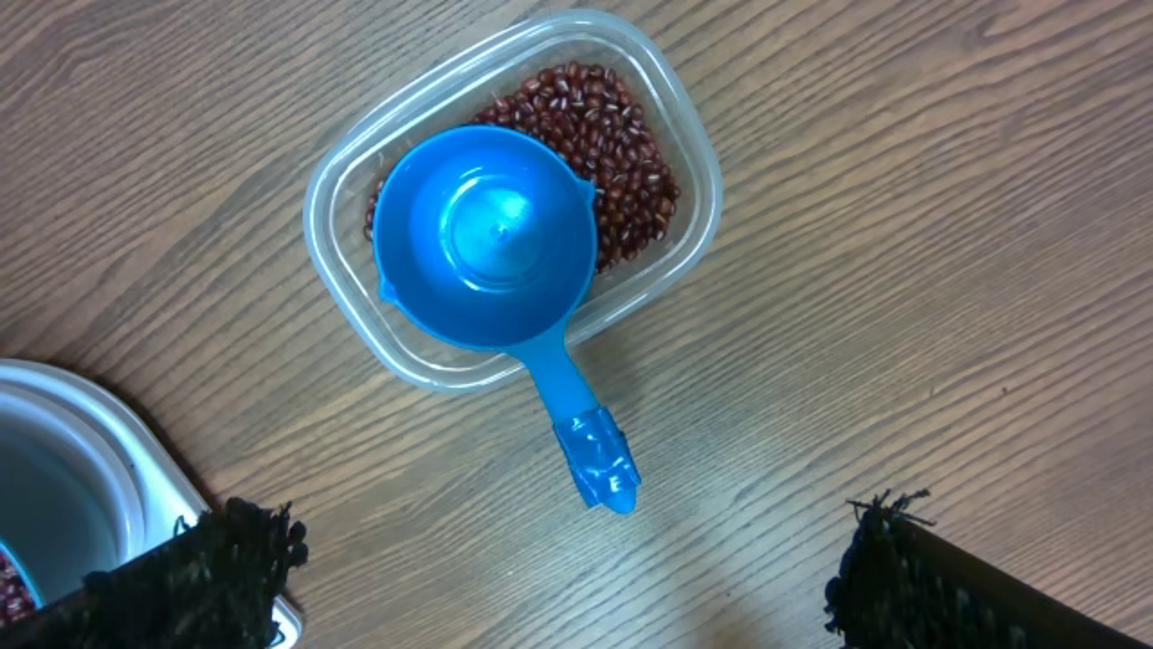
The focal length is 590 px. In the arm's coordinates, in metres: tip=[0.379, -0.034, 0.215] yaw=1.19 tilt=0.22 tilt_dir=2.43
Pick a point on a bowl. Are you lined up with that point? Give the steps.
Bowl: pixel (590, 36)
Where the gripper would land: (547, 330)
Offset right in the image ≈ 0.016 m
Offset up in the image ≈ 0.112 m
Image right, in the arm's axes = (cos(yaw), sin(yaw)) = (cos(1.19), sin(1.19)) = (0.372, 0.928)
Image up, in the arm's axes = (-sin(yaw), cos(yaw)) = (-0.928, 0.372)
Move = offset right × image right + offset up × image up = 0.016 × (0.372, 0.928) + 0.112 × (-0.928, 0.372) = (-0.098, 0.057) m
Goal = tip + move = (0.379, -0.034) + (-0.098, 0.057) = (0.281, 0.023) m
Distance to move = √((-0.098)² + 0.057²) = 0.113 m
Lined up (within 0.02 m)? 0.113 ≥ 0.02, so no
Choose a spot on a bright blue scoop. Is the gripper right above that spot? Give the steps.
Bright blue scoop: pixel (487, 224)
Where the gripper would land: (547, 330)
Offset right in the image ≈ -0.027 m
Offset up in the image ≈ 0.040 m
Image right, in the arm's axes = (cos(yaw), sin(yaw)) = (cos(1.19), sin(1.19)) = (0.372, 0.928)
Image up, in the arm's axes = (-sin(yaw), cos(yaw)) = (-0.928, 0.372)
Move = offset right × image right + offset up × image up = -0.027 × (0.372, 0.928) + 0.040 × (-0.928, 0.372) = (-0.047, -0.010) m
Goal = tip + move = (0.379, -0.034) + (-0.047, -0.010) = (0.332, -0.044) m
Distance to move = √((-0.047)² + (-0.010)²) = 0.048 m
Lined up (within 0.02 m)? 0.048 ≥ 0.02, so no
